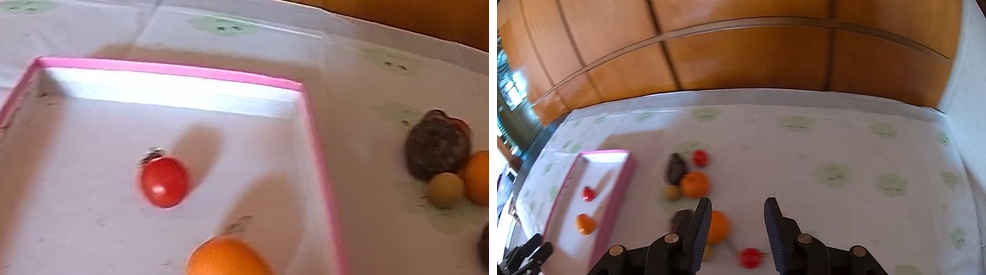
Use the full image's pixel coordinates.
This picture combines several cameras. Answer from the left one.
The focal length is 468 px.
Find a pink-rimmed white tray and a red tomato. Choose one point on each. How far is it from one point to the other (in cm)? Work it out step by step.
Pink-rimmed white tray: at (326, 190), depth ≈ 24.2 cm
Red tomato: at (165, 182), depth ≈ 24.4 cm
Difference across the image ≈ 8.5 cm
Depth difference = 24.4 - 24.2 = 0.2 cm
Total distance = √(difference across the image² + depth difference²) = √(8.5² + 0.2²) = 8.5 cm
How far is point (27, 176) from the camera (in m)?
0.26
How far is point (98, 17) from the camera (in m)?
0.42
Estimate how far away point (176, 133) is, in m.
0.30
